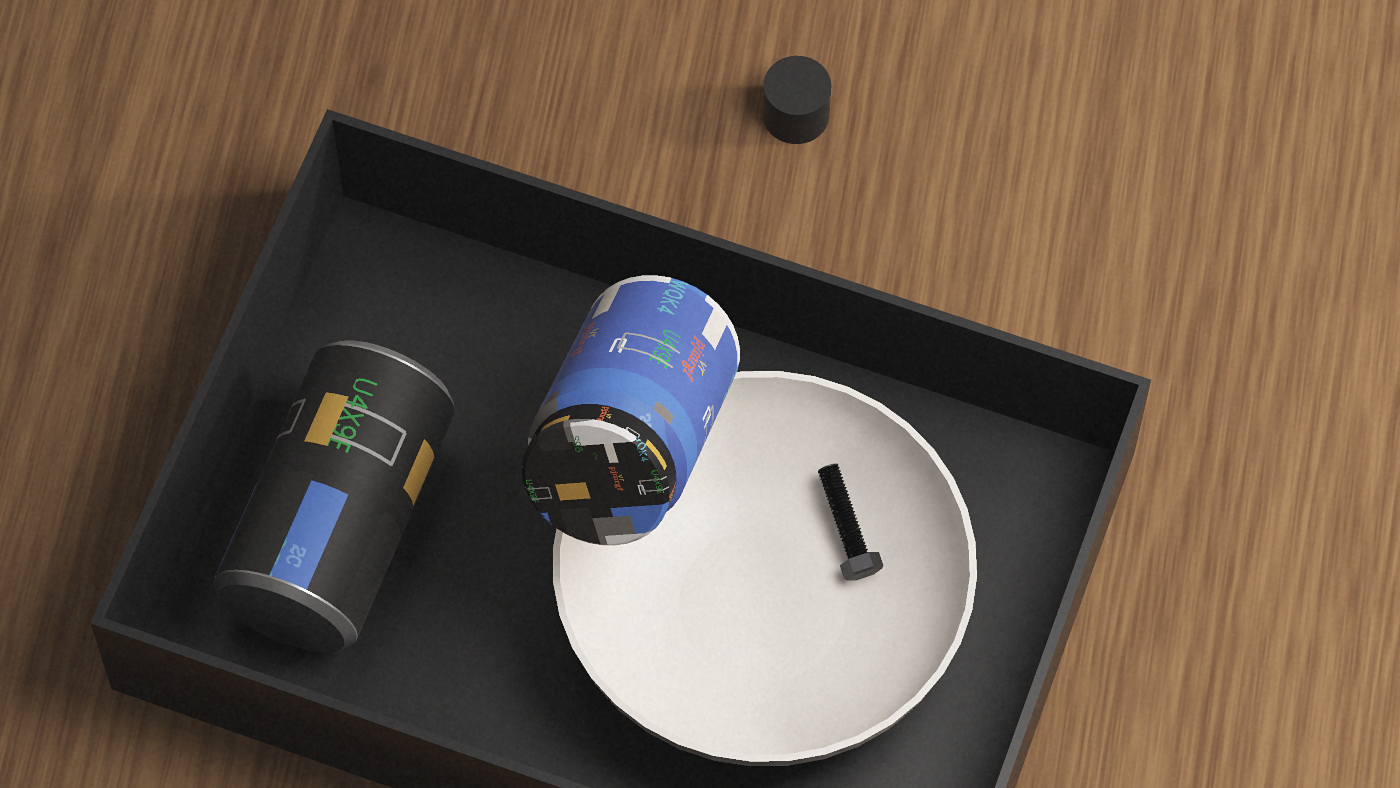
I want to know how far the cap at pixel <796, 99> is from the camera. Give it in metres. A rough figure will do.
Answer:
It's roughly 2.0 m from the lens.
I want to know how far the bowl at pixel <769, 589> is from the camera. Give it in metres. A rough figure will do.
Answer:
It's roughly 1.9 m from the lens.
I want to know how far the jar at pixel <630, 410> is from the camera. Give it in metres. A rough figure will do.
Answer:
It's roughly 1.8 m from the lens.
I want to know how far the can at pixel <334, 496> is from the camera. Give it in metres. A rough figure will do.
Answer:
It's roughly 1.8 m from the lens.
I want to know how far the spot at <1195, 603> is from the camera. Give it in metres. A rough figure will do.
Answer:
It's roughly 1.9 m from the lens.
